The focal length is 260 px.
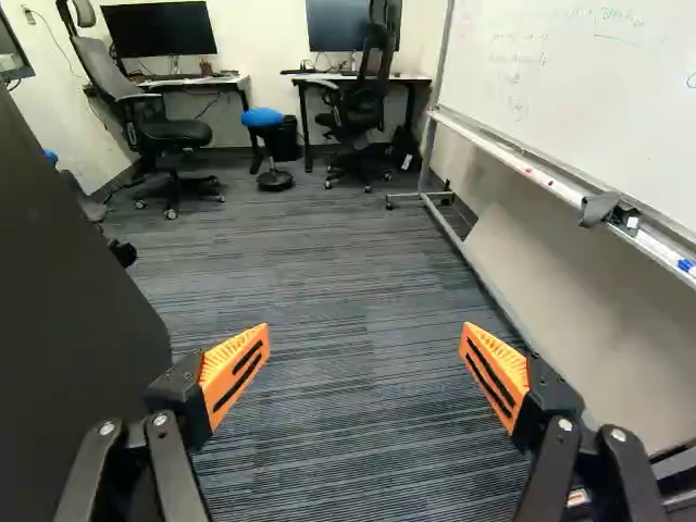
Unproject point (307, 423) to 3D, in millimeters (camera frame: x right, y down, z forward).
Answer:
(-174, 525, 884)

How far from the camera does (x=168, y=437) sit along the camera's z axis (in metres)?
0.097

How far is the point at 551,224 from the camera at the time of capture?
3.323 ft

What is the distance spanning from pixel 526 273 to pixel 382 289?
2.193 ft

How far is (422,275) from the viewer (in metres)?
1.452

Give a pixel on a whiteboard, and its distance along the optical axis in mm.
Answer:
(587, 98), 698 mm

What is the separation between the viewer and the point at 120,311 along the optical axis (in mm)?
782

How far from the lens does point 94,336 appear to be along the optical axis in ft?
2.014

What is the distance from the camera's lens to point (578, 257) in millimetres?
909

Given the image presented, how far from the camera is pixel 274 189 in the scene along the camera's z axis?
89.55 inches

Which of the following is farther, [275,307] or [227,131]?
[227,131]

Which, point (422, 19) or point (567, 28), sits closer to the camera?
point (567, 28)

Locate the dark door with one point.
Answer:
(70, 315)

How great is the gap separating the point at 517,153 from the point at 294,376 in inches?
48.22

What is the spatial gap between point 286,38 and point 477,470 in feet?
10.897

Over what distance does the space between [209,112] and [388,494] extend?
3.384 metres

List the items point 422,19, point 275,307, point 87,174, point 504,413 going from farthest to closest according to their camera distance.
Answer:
point 422,19
point 87,174
point 275,307
point 504,413

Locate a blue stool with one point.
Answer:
(263, 117)

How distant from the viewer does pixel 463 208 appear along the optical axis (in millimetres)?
1909

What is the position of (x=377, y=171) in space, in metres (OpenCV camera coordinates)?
(0.208, -1.028, 2.632)
